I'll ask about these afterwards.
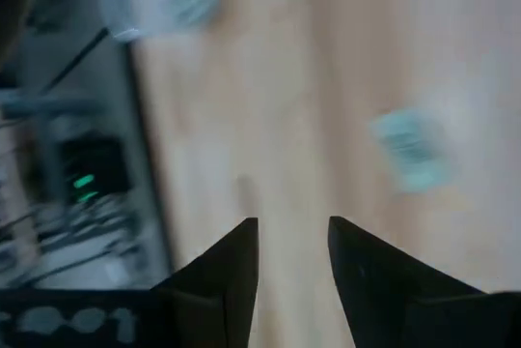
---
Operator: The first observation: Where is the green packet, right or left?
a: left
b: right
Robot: b
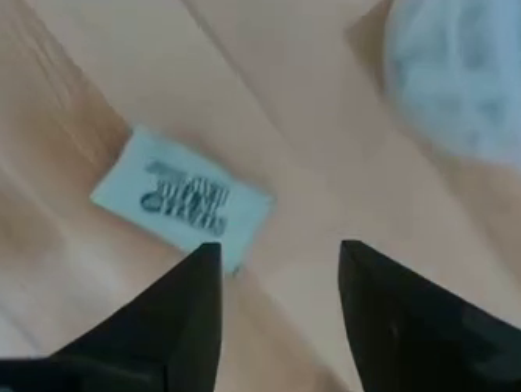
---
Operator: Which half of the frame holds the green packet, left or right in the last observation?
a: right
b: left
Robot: b
